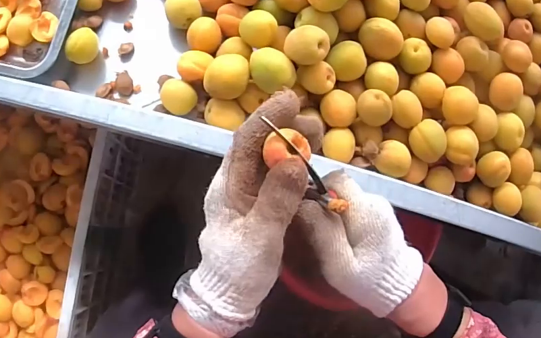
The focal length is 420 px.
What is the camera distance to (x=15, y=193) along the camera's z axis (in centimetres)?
52.6

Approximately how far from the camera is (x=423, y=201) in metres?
0.394

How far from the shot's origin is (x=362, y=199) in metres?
0.298

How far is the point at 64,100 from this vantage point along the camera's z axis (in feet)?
1.219

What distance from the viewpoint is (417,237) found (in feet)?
1.859

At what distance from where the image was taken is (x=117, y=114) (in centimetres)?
37.5

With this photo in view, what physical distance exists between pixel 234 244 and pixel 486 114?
12.25 inches

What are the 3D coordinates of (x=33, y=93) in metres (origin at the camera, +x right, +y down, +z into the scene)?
(-0.238, -0.080, 0.368)

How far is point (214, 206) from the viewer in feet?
0.933

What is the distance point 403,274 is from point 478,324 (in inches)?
3.99

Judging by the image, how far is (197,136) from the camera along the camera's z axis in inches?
14.86

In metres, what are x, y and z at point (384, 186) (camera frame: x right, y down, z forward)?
(0.112, 0.016, 0.392)

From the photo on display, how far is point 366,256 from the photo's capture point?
0.292 meters

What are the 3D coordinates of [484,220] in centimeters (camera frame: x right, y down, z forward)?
(23.3, 5.2, 39.8)
